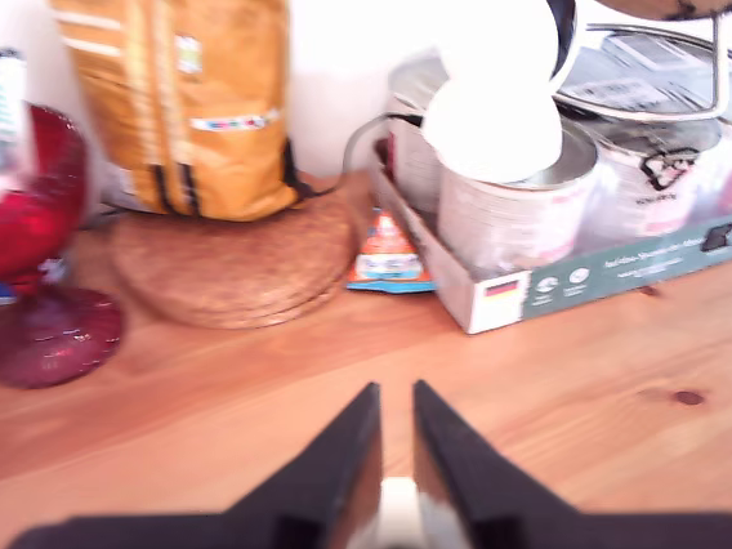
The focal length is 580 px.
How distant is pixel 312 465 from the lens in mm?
93

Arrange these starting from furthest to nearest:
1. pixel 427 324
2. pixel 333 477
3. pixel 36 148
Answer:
pixel 427 324
pixel 36 148
pixel 333 477

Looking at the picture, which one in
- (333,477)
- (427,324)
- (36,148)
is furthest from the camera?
(427,324)

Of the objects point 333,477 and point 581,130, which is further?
point 581,130

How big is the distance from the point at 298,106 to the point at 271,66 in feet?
0.497

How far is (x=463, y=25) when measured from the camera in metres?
0.309

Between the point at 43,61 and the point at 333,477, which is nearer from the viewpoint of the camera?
the point at 333,477

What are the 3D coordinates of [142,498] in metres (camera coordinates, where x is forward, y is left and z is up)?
(0.329, 0.124, -0.124)

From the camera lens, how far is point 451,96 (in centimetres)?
34.1

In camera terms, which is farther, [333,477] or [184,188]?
[184,188]

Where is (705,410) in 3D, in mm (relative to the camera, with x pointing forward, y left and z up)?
(377, -219, -88)

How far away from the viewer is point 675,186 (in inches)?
15.79

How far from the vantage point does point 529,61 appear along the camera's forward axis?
0.993 ft

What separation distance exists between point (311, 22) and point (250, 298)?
9.34 inches

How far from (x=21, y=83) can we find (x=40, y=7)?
8.8 cm

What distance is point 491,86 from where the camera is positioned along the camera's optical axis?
0.319 meters

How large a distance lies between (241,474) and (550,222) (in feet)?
0.803

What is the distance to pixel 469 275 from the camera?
39.0 cm

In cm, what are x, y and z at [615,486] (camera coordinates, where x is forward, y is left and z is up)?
(33.8, -14.3, -12.2)

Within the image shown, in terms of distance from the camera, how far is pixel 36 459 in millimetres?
346

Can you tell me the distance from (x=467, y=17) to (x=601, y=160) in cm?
14.6

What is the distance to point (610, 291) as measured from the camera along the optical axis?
1.481ft

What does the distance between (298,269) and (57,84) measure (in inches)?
8.83
